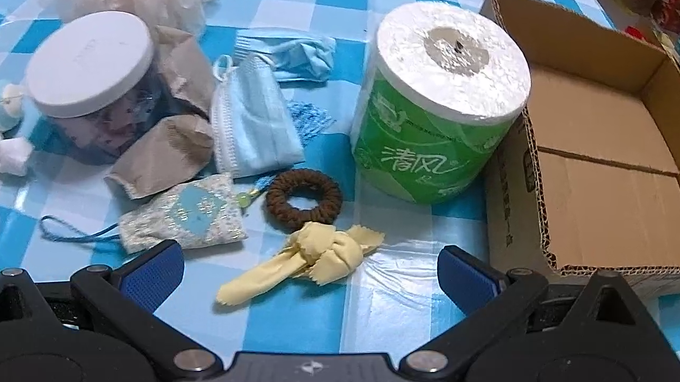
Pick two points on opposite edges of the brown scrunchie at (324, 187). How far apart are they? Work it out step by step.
True size ≈ 4.8 cm
Edge pixels: (265, 206), (340, 191)
Size in the image = sqrt((340 - 265)^2 + (206 - 191)^2) = 76 px
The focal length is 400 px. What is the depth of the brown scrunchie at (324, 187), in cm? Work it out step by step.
Depth = focal length * true size / size in the image = 400 * 4.8 / 76 = 25.3 cm
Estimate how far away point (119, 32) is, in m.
0.24
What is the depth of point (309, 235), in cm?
22.0
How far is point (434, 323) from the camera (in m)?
0.22
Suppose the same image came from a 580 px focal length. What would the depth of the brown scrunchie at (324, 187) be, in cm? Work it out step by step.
Depth = focal length * true size / size in the image = 580 * 4.8 / 76 = 36.6 cm
